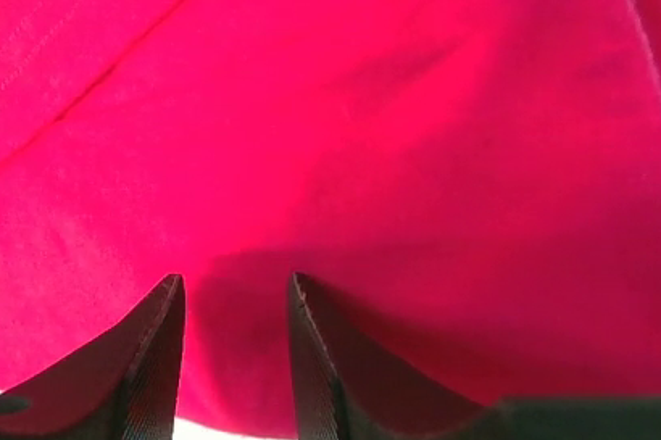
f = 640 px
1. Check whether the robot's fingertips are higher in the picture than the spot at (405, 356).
Yes.
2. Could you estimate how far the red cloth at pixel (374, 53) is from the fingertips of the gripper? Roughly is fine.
6 centimetres.
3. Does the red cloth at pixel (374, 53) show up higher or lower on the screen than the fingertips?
Higher.
